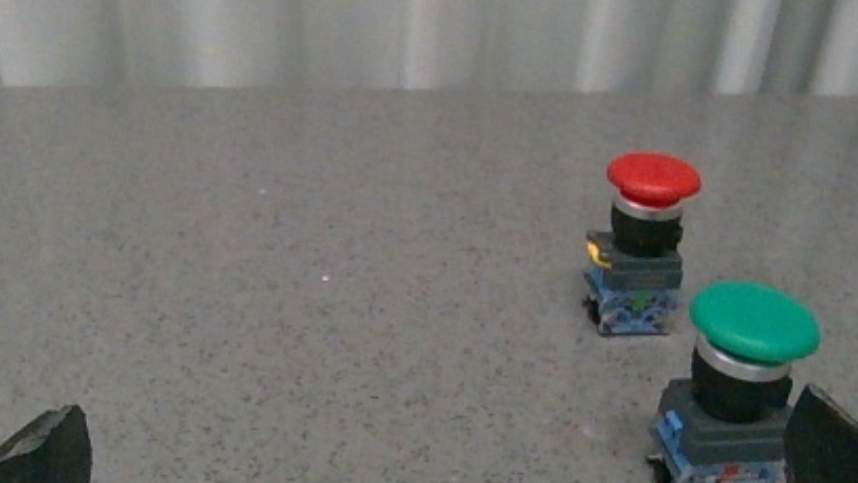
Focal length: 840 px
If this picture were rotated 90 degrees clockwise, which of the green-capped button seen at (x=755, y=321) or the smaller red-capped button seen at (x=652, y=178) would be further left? The green-capped button.
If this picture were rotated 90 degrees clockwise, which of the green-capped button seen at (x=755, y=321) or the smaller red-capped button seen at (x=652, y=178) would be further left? The green-capped button.
